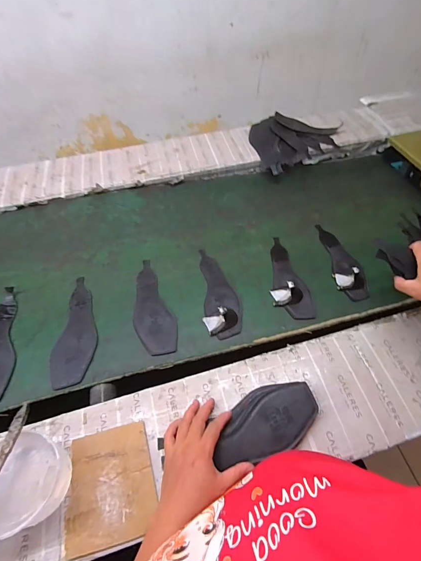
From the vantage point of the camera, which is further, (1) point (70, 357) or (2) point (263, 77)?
(2) point (263, 77)

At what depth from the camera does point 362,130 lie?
37.62 inches

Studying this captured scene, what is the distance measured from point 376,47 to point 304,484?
7.064ft

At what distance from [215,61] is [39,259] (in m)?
1.36

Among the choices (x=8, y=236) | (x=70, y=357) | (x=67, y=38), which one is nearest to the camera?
(x=70, y=357)

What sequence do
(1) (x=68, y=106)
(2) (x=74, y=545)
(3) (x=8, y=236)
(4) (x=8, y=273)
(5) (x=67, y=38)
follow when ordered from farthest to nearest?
(1) (x=68, y=106), (5) (x=67, y=38), (3) (x=8, y=236), (4) (x=8, y=273), (2) (x=74, y=545)

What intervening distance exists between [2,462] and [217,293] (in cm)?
43.5

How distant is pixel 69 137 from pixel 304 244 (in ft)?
4.74

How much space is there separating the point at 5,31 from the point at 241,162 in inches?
49.15

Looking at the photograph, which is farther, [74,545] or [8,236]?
[8,236]

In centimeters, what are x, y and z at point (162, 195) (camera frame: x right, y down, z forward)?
(-13.0, -24.2, 86.6)

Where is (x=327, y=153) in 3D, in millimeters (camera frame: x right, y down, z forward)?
(387, -419, 958)

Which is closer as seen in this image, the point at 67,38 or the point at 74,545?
the point at 74,545

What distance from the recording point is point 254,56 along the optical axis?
1.51 meters

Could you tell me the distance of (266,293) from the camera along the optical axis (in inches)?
26.56

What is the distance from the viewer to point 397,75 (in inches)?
66.15

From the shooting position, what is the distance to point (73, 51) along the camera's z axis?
137.4 cm

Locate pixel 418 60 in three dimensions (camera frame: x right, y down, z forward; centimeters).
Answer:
(120.8, -127.6, 163.2)

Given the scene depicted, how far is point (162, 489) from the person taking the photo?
43.7 cm

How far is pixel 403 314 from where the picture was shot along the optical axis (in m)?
0.57

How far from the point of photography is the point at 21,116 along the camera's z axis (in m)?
1.54

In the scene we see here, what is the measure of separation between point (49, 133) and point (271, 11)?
124.1 centimetres

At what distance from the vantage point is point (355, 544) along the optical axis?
204mm
